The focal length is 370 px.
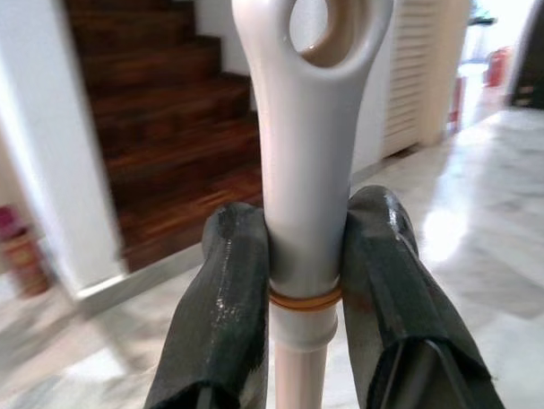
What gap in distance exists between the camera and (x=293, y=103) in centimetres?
6.7

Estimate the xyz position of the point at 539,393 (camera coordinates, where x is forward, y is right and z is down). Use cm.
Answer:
(86.5, 63.6, 45.0)

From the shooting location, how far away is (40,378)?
0.95 m

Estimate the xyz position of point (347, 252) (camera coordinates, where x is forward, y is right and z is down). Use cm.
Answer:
(8.7, 1.8, 1.1)

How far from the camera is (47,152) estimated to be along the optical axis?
0.90 meters

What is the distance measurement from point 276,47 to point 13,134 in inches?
44.85

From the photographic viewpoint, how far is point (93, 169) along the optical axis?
0.98m

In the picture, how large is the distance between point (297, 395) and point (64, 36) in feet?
3.31

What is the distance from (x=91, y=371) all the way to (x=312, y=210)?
1096 mm

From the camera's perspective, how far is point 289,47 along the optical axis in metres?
0.06

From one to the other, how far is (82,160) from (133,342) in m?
0.52

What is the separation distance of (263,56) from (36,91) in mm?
995

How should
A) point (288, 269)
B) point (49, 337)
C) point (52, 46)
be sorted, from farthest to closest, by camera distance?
point (49, 337)
point (52, 46)
point (288, 269)

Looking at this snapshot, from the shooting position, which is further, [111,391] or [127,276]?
[127,276]

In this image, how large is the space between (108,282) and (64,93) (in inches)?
22.25

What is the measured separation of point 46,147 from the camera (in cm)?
90.0

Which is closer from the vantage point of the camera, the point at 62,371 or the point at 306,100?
the point at 306,100

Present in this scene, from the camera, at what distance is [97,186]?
1.00 m

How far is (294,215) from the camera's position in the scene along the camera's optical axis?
80 mm

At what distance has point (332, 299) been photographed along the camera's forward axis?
97 millimetres

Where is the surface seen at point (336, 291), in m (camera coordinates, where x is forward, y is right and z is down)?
(0.097, 0.017, 0.023)

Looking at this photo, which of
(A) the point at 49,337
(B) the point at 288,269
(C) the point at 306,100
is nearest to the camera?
(C) the point at 306,100

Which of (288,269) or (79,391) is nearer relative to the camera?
(288,269)
